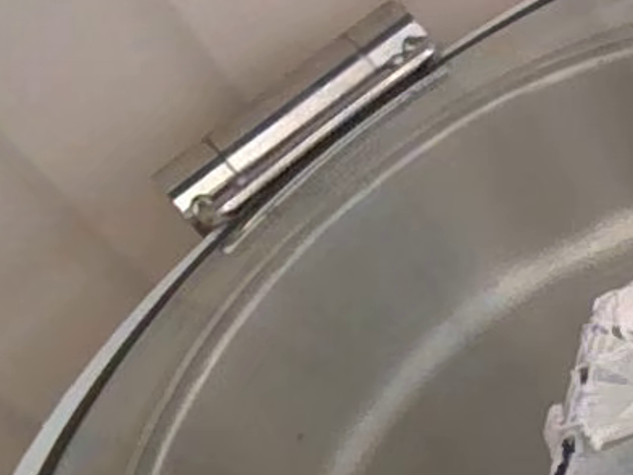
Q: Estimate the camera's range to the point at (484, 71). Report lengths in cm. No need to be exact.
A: The depth is 39 cm.
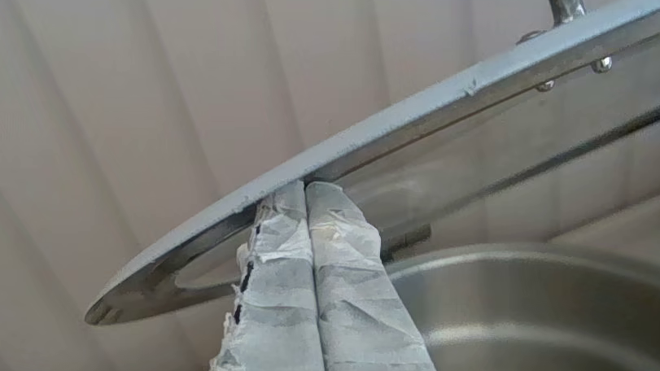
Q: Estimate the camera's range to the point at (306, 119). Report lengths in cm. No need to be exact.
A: The depth is 43 cm.
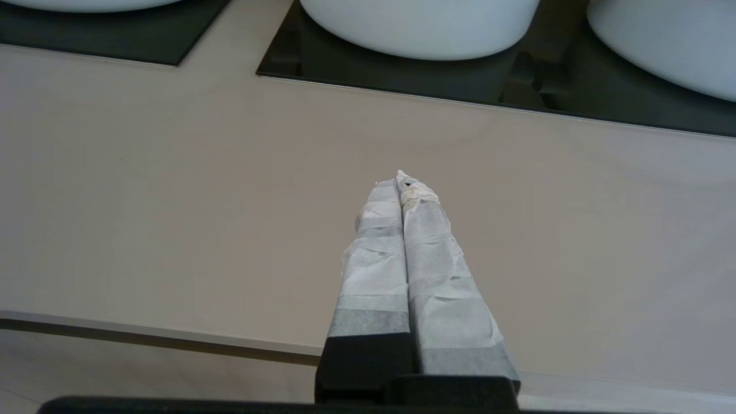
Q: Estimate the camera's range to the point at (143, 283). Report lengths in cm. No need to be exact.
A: The depth is 24 cm.
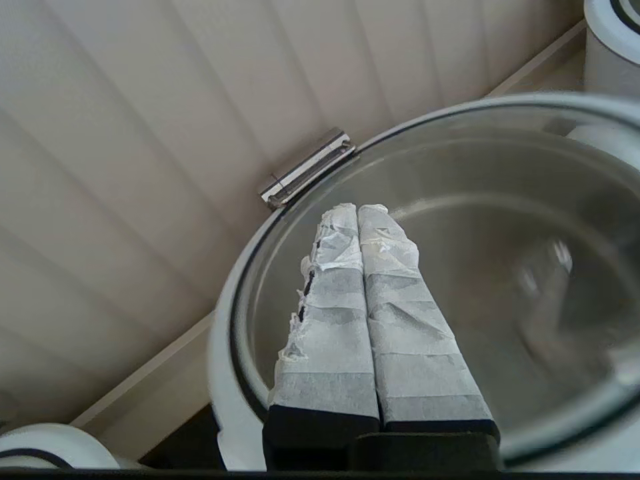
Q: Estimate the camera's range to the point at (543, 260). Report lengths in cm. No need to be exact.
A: The depth is 37 cm.
